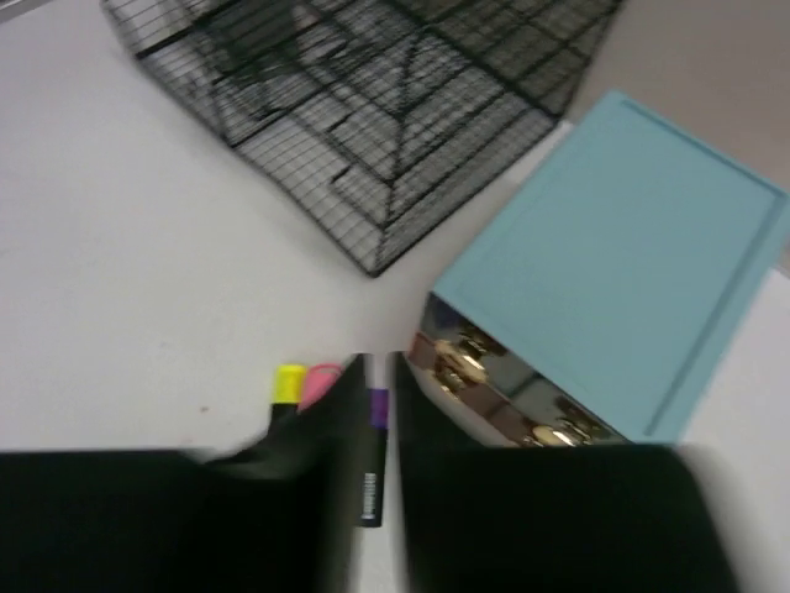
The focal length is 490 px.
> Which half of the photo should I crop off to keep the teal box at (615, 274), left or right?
Left.
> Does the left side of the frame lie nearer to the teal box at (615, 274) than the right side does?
No.
